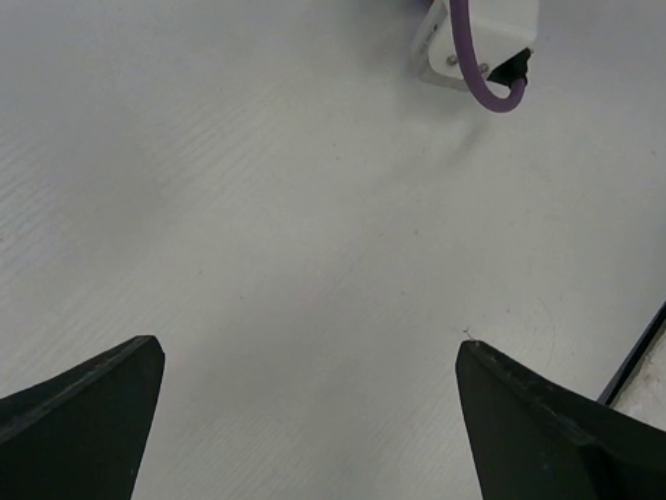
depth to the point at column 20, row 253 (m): 0.267
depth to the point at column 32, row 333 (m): 0.266
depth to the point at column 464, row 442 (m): 0.361
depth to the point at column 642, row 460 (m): 0.068
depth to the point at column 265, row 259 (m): 0.316
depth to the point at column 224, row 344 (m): 0.303
